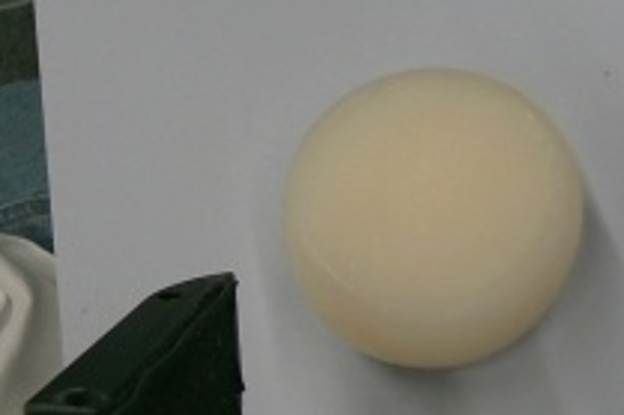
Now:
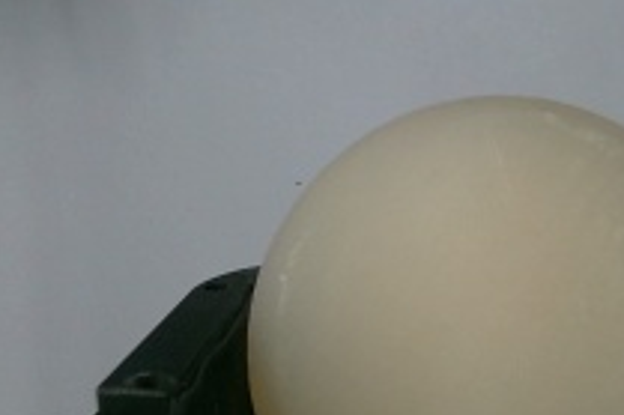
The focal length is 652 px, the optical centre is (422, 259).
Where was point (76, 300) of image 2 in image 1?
out of view
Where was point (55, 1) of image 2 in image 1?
out of view
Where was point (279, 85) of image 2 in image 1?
out of view
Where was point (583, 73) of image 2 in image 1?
out of view
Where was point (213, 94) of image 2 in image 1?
out of view
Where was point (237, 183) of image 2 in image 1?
out of view
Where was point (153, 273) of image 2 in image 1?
out of view
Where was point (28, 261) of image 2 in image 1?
out of view
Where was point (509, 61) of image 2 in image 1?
out of view
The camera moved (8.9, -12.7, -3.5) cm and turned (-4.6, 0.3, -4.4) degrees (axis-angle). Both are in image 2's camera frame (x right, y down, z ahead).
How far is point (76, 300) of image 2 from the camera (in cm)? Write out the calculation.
Same point in image 1: out of view, so can't triangulate
Depth ≈ 23.6 cm
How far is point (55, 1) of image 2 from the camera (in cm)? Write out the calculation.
Same point in image 1: out of view, so can't triangulate
Depth ≈ 27.8 cm
